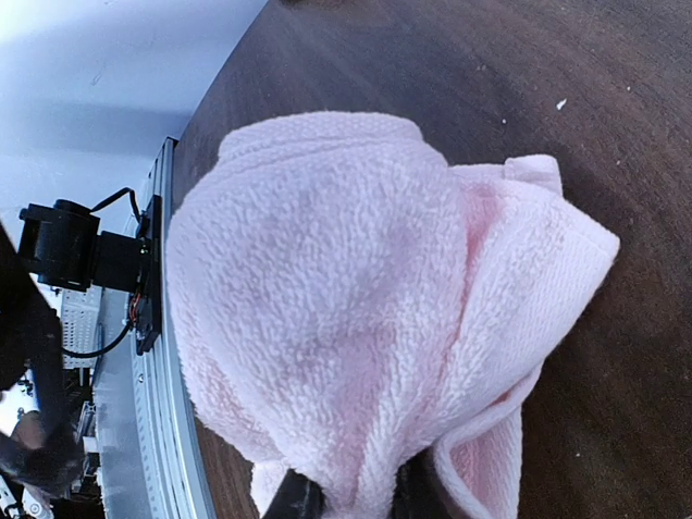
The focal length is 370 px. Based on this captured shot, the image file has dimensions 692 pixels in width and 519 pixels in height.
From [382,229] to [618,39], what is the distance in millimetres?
110

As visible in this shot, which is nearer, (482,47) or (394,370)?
(394,370)

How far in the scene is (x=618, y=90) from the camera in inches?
3.36

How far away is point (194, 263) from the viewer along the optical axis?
7.0 cm

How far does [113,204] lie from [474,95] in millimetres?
591

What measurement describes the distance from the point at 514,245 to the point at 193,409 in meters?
0.257

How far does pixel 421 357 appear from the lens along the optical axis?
2.74 inches

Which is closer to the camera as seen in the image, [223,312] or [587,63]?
[223,312]

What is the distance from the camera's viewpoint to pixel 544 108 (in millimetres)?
105

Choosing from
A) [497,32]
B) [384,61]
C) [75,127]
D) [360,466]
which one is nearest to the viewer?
[360,466]

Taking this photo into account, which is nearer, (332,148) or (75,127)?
(332,148)

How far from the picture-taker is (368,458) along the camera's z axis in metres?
0.065

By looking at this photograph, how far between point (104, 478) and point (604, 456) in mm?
776

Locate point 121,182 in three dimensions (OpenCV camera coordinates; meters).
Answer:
(-0.363, -0.124, 0.511)

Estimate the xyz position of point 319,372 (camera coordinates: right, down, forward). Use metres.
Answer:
(-0.005, 0.021, 0.068)

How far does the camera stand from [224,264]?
0.226 feet

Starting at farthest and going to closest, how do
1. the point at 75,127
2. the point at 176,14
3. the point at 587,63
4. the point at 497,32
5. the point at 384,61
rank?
the point at 75,127, the point at 176,14, the point at 384,61, the point at 497,32, the point at 587,63

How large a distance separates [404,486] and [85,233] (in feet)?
1.241

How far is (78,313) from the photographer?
598 millimetres

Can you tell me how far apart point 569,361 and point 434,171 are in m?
0.064

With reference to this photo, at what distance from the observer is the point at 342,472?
0.064 m

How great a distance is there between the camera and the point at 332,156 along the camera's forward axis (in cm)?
7.4

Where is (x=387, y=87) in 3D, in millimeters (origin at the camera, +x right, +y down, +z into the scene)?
(20, -82, 163)
